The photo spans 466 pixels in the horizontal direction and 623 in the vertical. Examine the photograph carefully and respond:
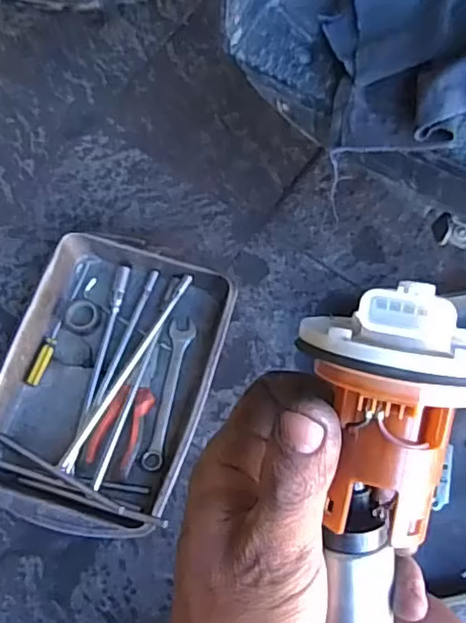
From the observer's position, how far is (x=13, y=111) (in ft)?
3.02

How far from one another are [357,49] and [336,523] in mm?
471

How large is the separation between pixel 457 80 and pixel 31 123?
0.64m

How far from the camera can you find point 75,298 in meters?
0.81

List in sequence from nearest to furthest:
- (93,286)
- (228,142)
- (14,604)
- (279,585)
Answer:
(279,585) < (14,604) < (93,286) < (228,142)

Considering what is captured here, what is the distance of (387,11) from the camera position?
0.54 metres

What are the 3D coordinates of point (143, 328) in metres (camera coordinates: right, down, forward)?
(-0.115, 0.023, 0.782)

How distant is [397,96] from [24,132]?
0.58 m

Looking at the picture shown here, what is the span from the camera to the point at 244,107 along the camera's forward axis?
2.993ft

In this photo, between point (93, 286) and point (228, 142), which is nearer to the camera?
point (93, 286)

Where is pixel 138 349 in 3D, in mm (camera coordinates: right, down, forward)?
(-120, 49, 763)

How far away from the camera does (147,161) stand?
0.89 meters

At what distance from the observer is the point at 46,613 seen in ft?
2.21

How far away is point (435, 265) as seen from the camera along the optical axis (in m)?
0.81

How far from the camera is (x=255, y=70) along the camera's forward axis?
0.60 m

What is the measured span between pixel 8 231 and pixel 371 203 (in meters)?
0.51

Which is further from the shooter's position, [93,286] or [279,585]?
[93,286]

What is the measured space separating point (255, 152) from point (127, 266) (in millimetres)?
253

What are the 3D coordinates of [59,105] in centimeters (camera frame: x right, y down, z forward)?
(-25.2, -29.7, 92.0)

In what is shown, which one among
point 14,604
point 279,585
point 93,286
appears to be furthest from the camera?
point 93,286

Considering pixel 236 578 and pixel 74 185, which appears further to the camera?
pixel 74 185

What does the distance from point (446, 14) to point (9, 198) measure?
0.61 m

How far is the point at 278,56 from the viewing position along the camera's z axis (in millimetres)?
597
